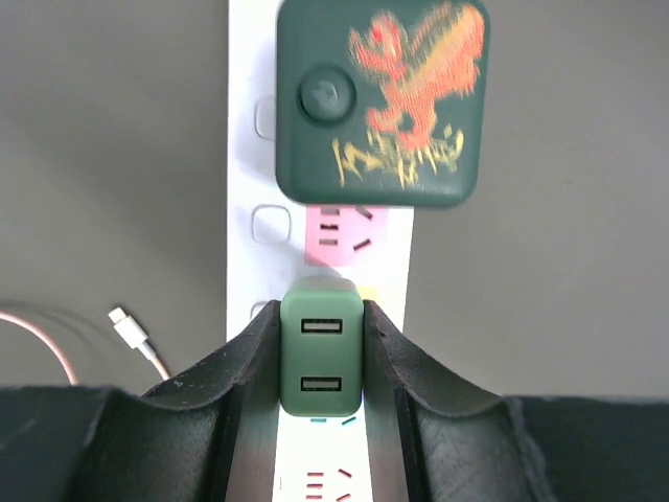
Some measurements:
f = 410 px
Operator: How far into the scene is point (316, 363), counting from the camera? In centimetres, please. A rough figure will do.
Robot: Close to 12 centimetres.
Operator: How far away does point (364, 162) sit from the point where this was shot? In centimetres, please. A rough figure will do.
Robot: I'd say 12 centimetres.
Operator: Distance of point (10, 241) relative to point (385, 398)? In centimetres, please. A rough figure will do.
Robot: Roughly 20 centimetres.
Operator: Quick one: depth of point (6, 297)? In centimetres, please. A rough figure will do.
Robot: Estimated at 20 centimetres.
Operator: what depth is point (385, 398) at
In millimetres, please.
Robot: Depth: 70 millimetres.
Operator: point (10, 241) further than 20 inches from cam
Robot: nope
